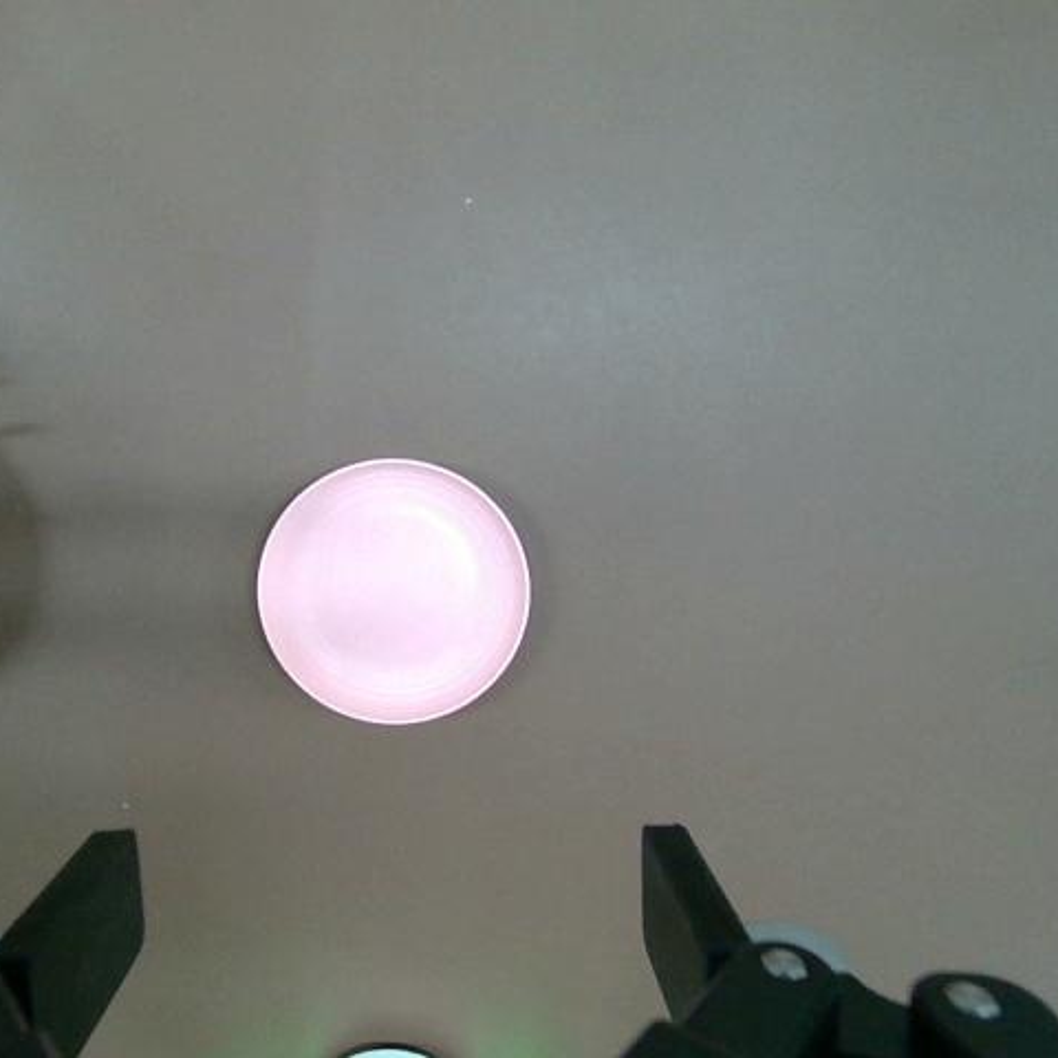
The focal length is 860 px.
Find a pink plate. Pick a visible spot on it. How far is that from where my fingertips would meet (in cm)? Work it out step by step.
Where the fingertips would meet: pixel (392, 843), depth ≈ 16.4 cm
Pink plate: pixel (391, 578), depth ≈ 63.4 cm
Ahead = object depth − fingertip depth = 63.4 − 16.4 = 47.0 cm
Right of the fingertips ≈ -3.1 cm
Down from the fingertips ≈ -2.6 cm
Straight-line distance = √(ahead² + right² + down²) = √(47.0² + (-3.1)² + (-2.6)²) = 47.2 cm
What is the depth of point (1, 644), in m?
0.65
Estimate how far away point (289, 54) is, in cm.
58.4
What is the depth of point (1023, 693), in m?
0.66
